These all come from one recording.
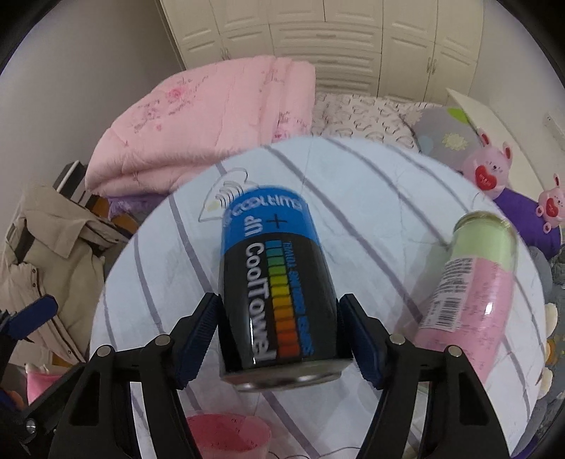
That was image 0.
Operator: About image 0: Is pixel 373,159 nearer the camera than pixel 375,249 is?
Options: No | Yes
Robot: No
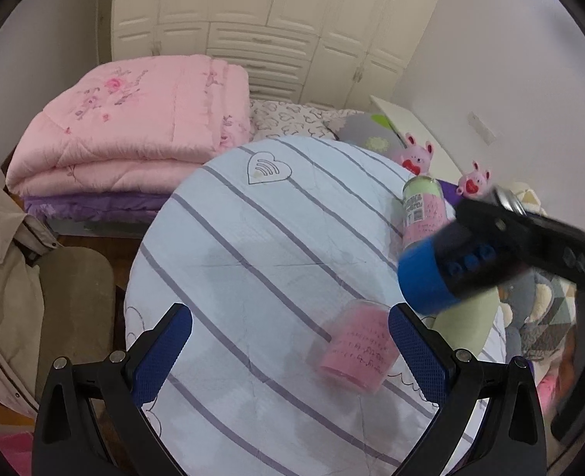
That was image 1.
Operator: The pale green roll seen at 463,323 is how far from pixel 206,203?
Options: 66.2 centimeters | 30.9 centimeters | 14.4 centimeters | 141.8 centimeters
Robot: 30.9 centimeters
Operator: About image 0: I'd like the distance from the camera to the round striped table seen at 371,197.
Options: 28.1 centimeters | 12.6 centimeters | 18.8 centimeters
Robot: 18.8 centimeters
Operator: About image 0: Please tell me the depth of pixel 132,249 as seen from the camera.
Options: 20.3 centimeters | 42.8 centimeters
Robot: 20.3 centimeters
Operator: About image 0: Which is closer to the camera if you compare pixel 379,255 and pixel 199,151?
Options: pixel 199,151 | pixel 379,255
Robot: pixel 379,255
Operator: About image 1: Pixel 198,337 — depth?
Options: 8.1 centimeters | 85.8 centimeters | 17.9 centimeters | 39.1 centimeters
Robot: 17.9 centimeters
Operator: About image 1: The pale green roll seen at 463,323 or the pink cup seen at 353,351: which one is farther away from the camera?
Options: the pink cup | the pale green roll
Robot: the pale green roll
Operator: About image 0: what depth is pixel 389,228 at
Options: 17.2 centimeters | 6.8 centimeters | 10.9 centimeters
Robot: 17.2 centimeters
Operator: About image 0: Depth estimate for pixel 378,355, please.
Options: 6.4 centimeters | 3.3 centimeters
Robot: 6.4 centimeters
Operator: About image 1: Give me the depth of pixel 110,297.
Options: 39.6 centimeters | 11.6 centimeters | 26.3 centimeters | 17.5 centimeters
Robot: 39.6 centimeters
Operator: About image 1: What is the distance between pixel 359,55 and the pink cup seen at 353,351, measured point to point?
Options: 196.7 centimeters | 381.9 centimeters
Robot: 196.7 centimeters
